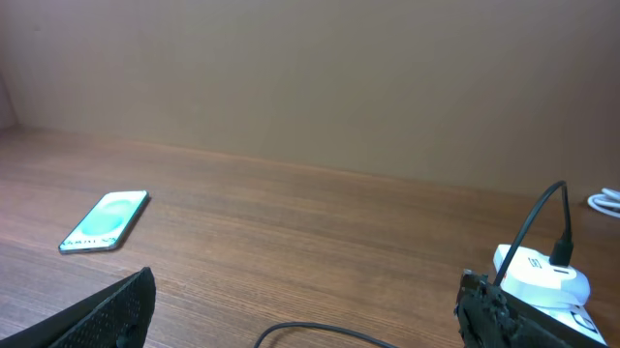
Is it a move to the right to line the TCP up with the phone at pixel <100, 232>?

No.

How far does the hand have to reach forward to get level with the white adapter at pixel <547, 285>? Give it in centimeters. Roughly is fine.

Looking down the gripper's axis, the fingertips are behind the white adapter at pixel <547, 285> by 15 centimeters.

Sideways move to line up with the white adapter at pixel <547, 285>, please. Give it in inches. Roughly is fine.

Compared with the fingertips, the white adapter at pixel <547, 285> sits off to the side by 9 inches right.

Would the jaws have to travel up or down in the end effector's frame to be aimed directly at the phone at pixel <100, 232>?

In the tool frame, the vertical direction toward the phone at pixel <100, 232> is down.

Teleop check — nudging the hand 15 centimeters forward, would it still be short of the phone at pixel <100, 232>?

Yes.

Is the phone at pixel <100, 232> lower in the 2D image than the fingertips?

No.

